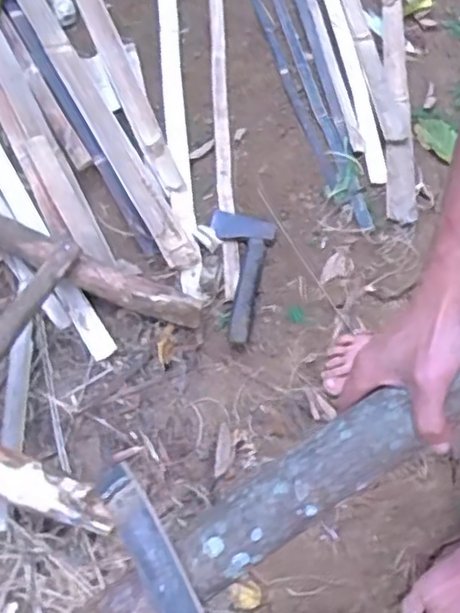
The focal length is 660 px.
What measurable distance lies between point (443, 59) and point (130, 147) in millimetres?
776

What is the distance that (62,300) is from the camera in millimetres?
1219

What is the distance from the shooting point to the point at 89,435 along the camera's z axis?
3.738ft

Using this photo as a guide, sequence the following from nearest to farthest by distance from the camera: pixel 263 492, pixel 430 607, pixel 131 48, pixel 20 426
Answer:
pixel 263 492, pixel 430 607, pixel 20 426, pixel 131 48

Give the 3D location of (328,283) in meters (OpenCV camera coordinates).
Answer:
(0.187, -0.048, 1.247)

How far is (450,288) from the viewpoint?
464 millimetres

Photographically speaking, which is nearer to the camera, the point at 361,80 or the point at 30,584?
the point at 30,584

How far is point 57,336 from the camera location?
47.68 inches

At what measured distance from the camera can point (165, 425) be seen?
1142 millimetres

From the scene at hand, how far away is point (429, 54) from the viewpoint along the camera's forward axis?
1.49 metres

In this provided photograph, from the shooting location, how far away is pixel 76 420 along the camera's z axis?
3.774ft

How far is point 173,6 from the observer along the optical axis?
61.02 inches

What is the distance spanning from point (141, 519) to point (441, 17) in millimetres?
1489

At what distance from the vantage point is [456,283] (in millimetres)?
463

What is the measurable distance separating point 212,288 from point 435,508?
52.3cm

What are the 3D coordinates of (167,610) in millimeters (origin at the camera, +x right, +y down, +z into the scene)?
(-44, 213, 517)

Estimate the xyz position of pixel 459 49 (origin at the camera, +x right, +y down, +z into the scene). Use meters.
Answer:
(0.559, -0.623, 1.507)

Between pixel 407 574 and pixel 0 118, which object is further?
pixel 0 118

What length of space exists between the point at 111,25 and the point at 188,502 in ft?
3.58

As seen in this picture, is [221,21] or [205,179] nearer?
[205,179]

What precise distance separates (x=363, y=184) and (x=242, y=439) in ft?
1.83

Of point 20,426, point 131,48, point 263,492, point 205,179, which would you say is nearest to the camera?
point 263,492

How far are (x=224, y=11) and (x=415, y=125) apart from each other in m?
0.56
